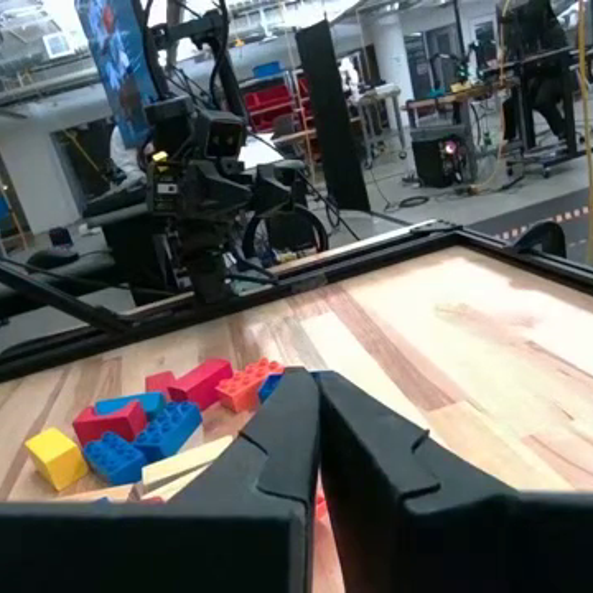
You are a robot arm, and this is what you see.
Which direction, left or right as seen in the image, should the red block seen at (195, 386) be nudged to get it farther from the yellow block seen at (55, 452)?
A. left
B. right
B.
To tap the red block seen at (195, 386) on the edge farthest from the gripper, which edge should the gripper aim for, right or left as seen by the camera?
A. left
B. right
A.
